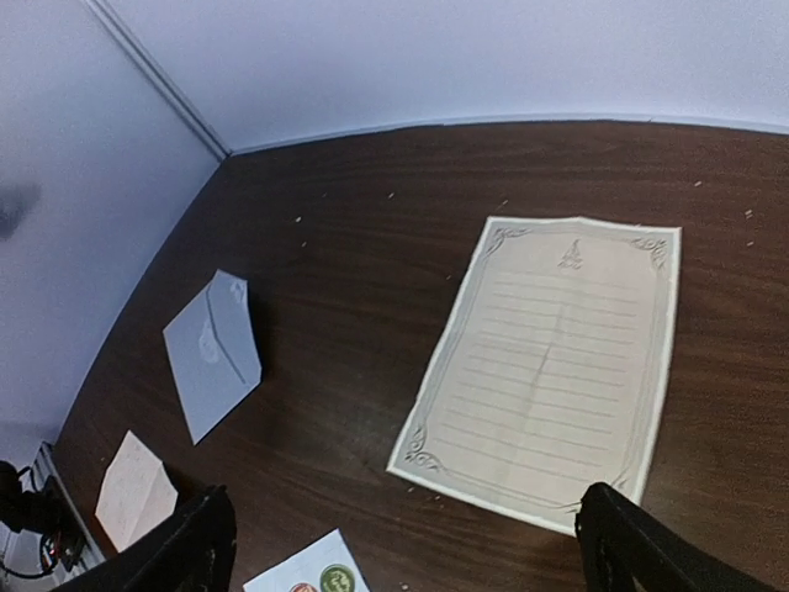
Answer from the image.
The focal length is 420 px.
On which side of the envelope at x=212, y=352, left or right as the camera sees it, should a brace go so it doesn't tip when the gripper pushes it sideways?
Left.
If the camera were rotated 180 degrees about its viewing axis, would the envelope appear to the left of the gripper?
No.
